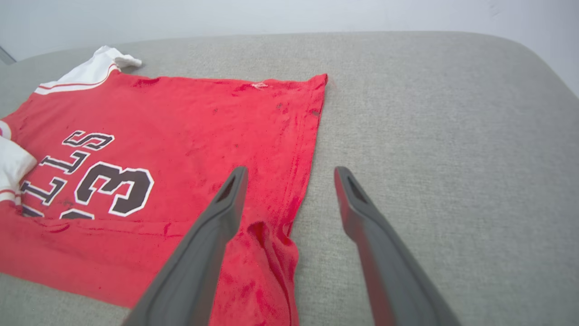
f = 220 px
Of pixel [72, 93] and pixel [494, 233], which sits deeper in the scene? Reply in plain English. Looks like pixel [72, 93].
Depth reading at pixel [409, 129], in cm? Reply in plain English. About 20.9 cm from the camera.
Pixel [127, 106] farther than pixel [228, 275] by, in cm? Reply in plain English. By about 12.2 cm.
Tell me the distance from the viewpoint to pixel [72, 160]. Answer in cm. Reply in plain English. It's roughly 23.0 cm from the lens.
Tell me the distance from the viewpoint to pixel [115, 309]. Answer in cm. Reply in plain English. 15.5 cm from the camera.
